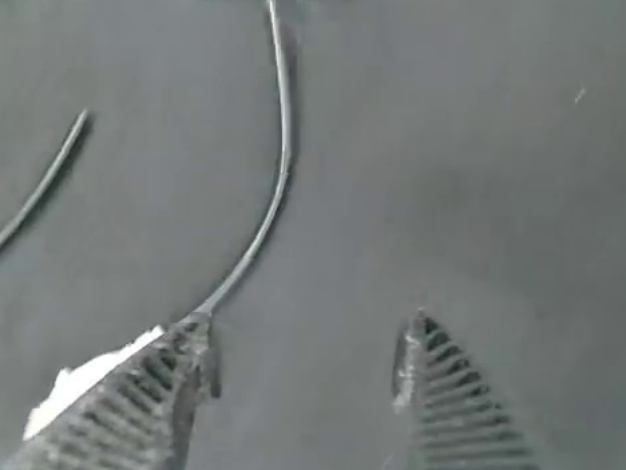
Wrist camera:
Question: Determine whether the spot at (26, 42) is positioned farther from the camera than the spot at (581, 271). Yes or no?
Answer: No

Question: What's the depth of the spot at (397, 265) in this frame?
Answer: Approx. 210 mm

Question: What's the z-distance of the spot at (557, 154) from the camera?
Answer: Approx. 215 mm

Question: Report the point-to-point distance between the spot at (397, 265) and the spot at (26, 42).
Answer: Approx. 140 mm

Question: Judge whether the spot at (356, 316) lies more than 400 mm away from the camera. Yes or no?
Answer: No

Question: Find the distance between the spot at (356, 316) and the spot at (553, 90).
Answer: Approx. 101 mm

